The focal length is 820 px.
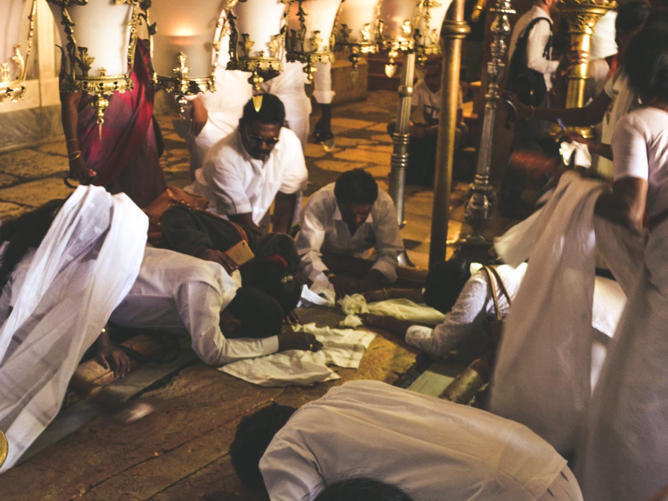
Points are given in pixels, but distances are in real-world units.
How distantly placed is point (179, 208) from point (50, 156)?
4396 millimetres

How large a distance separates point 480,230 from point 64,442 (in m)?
2.66

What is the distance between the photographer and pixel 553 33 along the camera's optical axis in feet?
22.9

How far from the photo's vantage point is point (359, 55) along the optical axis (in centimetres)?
246

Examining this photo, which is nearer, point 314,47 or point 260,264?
point 314,47

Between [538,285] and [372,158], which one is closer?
[538,285]

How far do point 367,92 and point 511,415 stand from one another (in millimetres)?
10259

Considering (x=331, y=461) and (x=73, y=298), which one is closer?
(x=331, y=461)

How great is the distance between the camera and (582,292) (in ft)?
9.34

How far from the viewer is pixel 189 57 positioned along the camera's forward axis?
1.53 meters

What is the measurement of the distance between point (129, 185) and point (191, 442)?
2.35m

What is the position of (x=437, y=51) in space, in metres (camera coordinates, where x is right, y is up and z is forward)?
(0.40, 0.77, 3.23)

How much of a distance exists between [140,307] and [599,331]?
188cm

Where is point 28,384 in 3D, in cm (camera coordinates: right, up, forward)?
(-111, -49, 290)

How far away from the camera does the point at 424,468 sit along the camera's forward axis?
82.3 inches

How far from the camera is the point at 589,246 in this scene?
2.84 meters

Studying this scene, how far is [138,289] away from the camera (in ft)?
11.6

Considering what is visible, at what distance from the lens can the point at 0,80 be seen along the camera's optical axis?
1.20 m

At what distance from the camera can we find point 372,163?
27.2 ft

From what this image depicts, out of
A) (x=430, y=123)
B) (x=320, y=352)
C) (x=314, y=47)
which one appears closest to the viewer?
(x=314, y=47)

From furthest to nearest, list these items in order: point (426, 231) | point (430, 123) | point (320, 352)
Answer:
1. point (430, 123)
2. point (426, 231)
3. point (320, 352)

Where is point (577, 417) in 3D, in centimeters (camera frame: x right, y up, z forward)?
(83, -57, 288)

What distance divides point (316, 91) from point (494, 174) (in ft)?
7.01
